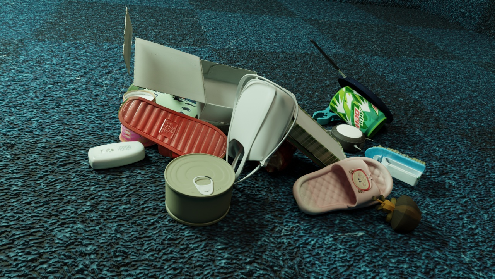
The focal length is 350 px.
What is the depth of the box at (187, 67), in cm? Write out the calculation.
Edges: (126, 9), (256, 73)
True span across the view ≈ 33.6 cm
Span in the image = √((256 − 126)² + (73 − 9)²) = 145 px
Depth = focal length × true span ÷ span in the image = 350 × 33.6 ÷ 145 = 81.1 cm
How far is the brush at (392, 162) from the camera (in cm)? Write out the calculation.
Edges: (365, 150), (421, 176)
True span across the view ≈ 14.5 cm
Span in the image = √((421 − 365)² + (176 − 150)²) = 62 px
Depth = focal length × true span ÷ span in the image = 350 × 14.5 ÷ 62 = 81.9 cm
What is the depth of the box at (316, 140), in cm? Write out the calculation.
Edges: (298, 113), (346, 157)
True span across the view ≈ 14.5 cm
Span in the image = √((346 − 298)² + (157 − 113)²) = 65 px
Depth = focal length × true span ÷ span in the image = 350 × 14.5 ÷ 65 = 78.1 cm
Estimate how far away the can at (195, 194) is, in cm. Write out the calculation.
Edges: (199, 153), (199, 226)
True span across the view ≈ 13.6 cm
Span in the image = 226 − 153 = 73 px
Depth = focal length × true span ÷ span in the image = 350 × 13.6 ÷ 73 = 65.2 cm
